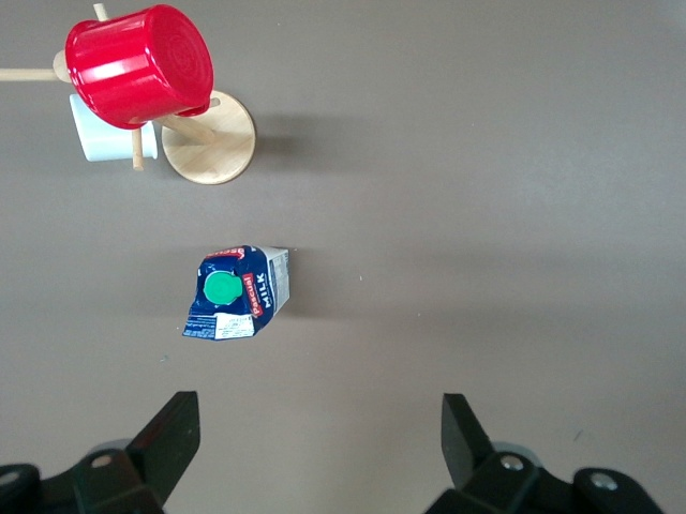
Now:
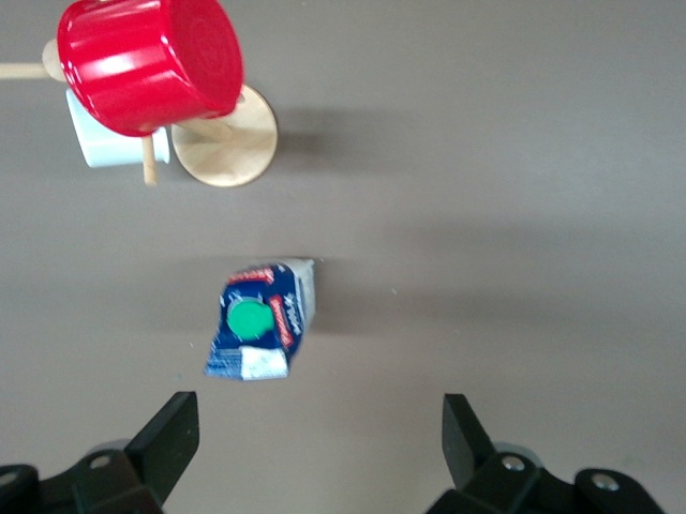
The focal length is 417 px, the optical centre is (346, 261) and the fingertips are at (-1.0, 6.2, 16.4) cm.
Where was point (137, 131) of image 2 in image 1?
[127, 123]
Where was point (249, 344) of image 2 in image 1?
[223, 311]
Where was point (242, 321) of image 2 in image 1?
[215, 289]
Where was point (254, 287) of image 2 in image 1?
[227, 262]
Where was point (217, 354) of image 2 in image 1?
[194, 319]
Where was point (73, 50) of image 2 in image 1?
[77, 59]
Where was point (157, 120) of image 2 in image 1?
[142, 114]
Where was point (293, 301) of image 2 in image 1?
[264, 279]
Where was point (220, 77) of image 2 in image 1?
[192, 80]
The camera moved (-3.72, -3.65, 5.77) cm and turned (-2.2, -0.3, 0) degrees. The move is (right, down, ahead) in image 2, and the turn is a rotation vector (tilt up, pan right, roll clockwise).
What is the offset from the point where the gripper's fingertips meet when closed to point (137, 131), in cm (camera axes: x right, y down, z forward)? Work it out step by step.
Same point in image 1: (127, 123)
Lens distortion: small
Corrected for the turn = (127, 123) rotated by (2.2, 0.3, 0) degrees = (127, 105)
Disparity in y = 105 - 131 = -26 px
Pixels from centre = 105 - 261 = -156 px
Depth = (focal length · move down - pixels from centre · move ahead) / disparity = (417 · (-3.65) - (-156) · 5.77) / (-26) = (-1522.05 - (-900.12)) / (-26) = -621.93 / (-26) = 23.9 cm
Right of the camera = (x - centre x) · depth / focal length = (137 - 346) · 23.9 / 417 = -12.0 cm
Down from the camera = (y - centre y) · depth / focal length = (131 - 261) · 23.9 / 417 = -7.5 cm
Offset = (right, down, depth) - fingertips = (-12.0, -7.5, 23.9) - (-1.0, 6.2, 16.4) = (-11.0, -13.7, 7.5) cm
Is that point where the fingertips would close? no
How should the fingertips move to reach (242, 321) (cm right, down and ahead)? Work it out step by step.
Same point in image 1: (215, 289)
Lens distortion: small
Corrected for the turn = (215, 289) rotated by (2.2, 0.3, 0) degrees = (218, 273)
Disparity in y = 273 - 321 = -48 px
Pixels from centre = 273 - 261 = 12 px
Depth = (focal length · move down - pixels from centre · move ahead) / disparity = (417 · (-3.65) - 12 · 5.77) / (-48) = (-1522.05 - 69.24) / (-48) = -1591.29 / (-48) = 33.2 cm
Right of the camera = (x - centre x) · depth / focal length = (242 - 346) · 33.2 / 417 = -8.3 cm
Down from the camera = (y - centre y) · depth / focal length = (321 - 261) · 33.2 / 417 = 4.8 cm
Offset = (right, down, depth) - fingertips = (-8.3, 4.8, 33.2) - (-1.0, 6.2, 16.4) = (-7.3, -1.4, 16.8) cm
Is that point where the fingertips would close? no
